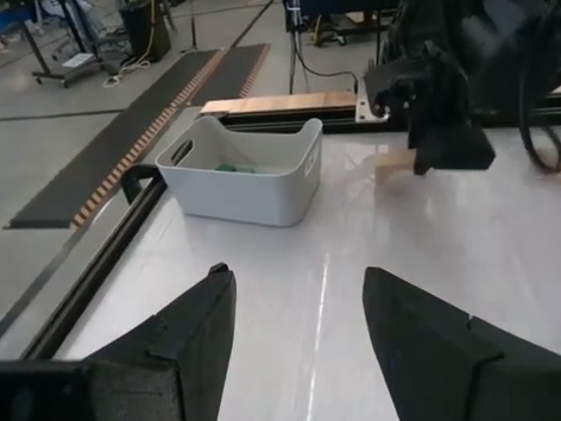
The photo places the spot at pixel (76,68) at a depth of 4.0 m.
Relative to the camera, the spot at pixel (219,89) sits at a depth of 3.1 m.
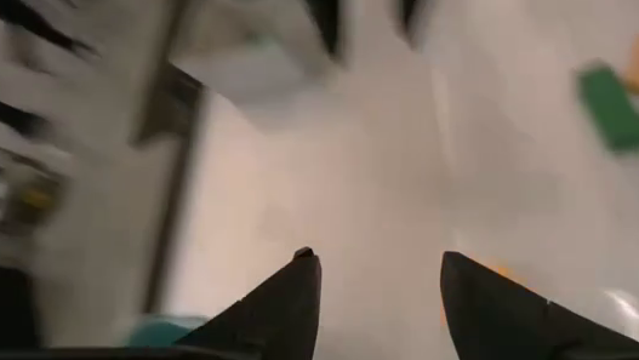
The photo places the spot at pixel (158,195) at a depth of 2.1 m.
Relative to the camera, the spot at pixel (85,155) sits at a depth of 2.7 m.
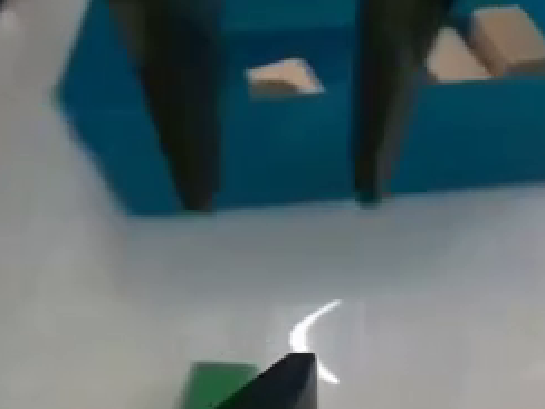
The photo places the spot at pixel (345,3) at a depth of 0.5 m.
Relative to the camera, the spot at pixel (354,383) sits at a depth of 0.3 m.
